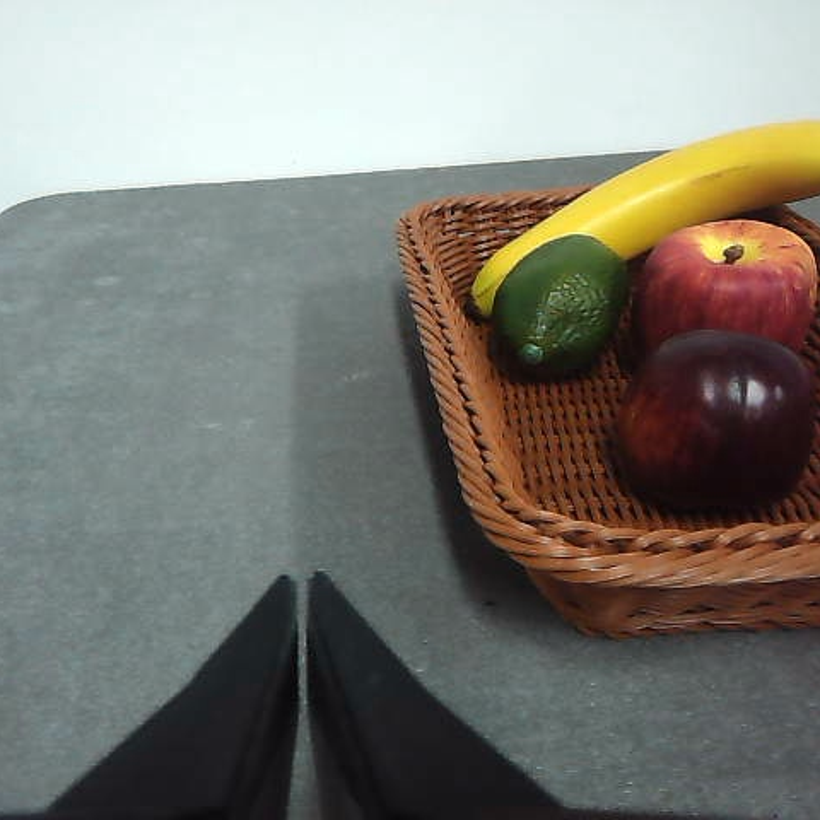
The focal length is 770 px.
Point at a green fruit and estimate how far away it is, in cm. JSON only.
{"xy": [561, 299], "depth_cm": 33.8}
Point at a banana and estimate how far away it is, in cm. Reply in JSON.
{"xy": [774, 163], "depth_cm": 36.2}
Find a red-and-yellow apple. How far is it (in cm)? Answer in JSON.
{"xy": [732, 274], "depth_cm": 30.6}
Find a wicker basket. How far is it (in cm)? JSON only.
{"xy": [626, 564], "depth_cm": 20.4}
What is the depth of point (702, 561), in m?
0.201
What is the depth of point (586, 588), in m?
0.230
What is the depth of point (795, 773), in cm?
21.2
